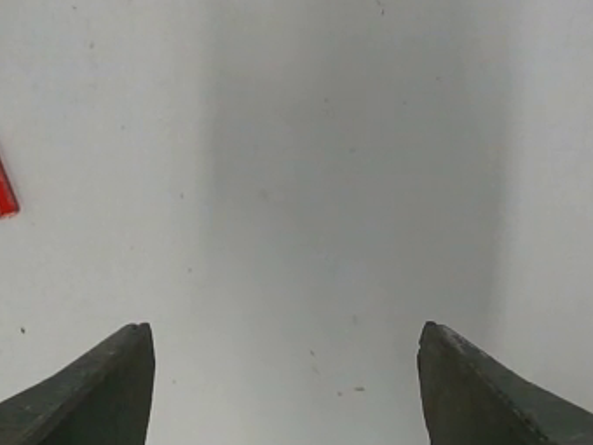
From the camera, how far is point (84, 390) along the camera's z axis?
102mm

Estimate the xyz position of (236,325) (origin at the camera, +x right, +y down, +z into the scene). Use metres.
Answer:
(-0.027, 0.046, 0.302)

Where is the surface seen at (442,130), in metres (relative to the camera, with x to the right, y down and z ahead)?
(0.056, -0.035, 0.264)

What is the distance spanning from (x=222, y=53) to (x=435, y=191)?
10.7 cm

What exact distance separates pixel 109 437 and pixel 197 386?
8.13 inches

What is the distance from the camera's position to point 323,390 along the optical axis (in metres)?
0.29

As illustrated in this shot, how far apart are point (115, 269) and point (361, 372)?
0.411 ft

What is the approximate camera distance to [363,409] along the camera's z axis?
28.5cm

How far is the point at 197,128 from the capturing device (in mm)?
299

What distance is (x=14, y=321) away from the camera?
1.124ft

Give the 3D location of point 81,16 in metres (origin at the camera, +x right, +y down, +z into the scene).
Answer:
(-0.098, -0.093, 0.314)

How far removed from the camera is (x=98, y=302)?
12.80 inches

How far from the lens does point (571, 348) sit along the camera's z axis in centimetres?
25.4

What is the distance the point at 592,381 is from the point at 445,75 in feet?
0.42

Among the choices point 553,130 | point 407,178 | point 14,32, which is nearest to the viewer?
point 553,130

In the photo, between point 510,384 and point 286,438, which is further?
point 286,438

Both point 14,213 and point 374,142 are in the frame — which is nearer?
point 374,142

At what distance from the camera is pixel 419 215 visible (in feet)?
0.89

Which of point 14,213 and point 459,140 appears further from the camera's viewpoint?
point 14,213

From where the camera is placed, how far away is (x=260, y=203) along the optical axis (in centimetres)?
29.3

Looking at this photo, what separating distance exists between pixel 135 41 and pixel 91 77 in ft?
0.09

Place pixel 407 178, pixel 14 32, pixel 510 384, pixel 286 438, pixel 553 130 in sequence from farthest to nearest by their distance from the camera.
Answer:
pixel 14 32 → pixel 286 438 → pixel 407 178 → pixel 553 130 → pixel 510 384

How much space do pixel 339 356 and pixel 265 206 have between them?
7.1 centimetres
